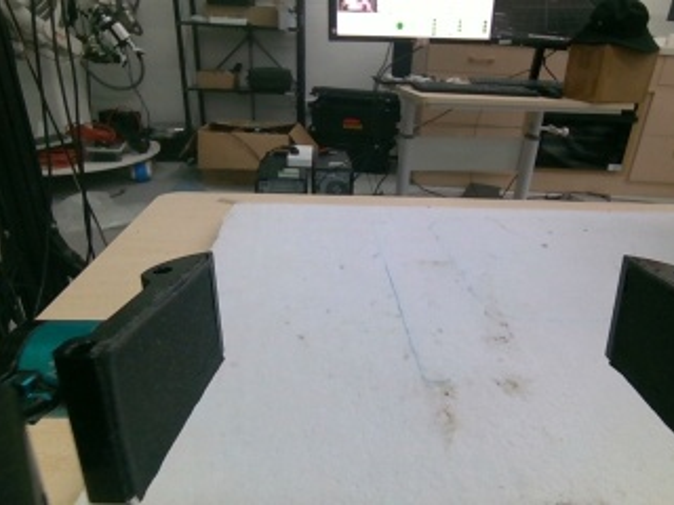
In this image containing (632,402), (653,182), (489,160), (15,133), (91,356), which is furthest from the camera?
(653,182)

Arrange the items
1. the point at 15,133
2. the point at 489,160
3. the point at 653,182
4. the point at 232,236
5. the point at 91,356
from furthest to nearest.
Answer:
the point at 653,182, the point at 489,160, the point at 15,133, the point at 232,236, the point at 91,356

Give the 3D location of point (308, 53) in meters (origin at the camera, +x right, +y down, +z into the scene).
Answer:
(-0.180, -1.297, 2.991)

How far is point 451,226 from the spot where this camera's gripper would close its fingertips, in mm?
318

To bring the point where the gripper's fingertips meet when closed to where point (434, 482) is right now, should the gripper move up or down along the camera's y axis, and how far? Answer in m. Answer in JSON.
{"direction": "down", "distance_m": 0.082}

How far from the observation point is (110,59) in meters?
2.49

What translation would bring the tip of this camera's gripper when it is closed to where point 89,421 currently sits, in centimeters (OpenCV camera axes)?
(-5.0, 1.5, -5.0)

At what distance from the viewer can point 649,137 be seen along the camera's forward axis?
256.3 centimetres

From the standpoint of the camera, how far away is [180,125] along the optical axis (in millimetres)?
3086

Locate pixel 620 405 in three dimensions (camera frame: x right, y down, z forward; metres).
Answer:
(0.137, 0.074, 0.211)

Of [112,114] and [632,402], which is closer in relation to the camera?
[632,402]

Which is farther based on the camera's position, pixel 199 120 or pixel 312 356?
pixel 199 120

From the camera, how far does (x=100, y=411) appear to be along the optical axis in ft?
0.20

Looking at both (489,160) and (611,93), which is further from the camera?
(489,160)

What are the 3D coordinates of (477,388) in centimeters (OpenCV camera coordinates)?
(6.9, 6.7, 22.2)

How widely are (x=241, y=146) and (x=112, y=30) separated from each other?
2.983 feet

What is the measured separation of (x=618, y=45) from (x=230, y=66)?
7.953 feet

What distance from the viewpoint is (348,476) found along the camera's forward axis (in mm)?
177

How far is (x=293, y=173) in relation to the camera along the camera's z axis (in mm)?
1591

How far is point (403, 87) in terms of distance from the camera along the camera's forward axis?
1574 mm

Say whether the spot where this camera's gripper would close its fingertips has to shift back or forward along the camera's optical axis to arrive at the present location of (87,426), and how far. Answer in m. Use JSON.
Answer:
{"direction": "back", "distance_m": 0.049}

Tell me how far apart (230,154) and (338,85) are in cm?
97.5

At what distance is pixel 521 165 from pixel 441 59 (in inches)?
32.65

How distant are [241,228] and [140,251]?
0.08m

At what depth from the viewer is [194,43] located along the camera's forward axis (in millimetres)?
3018

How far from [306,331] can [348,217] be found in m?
0.18

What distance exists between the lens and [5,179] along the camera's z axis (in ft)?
3.35
